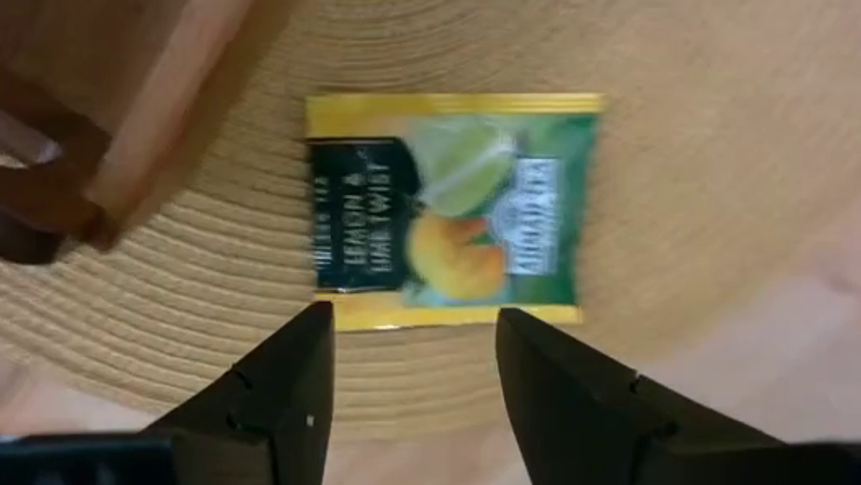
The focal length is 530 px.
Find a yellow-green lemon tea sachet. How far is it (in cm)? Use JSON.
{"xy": [452, 171], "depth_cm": 14.1}
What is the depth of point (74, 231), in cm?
8.5
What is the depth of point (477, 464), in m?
0.179
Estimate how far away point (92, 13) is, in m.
0.119
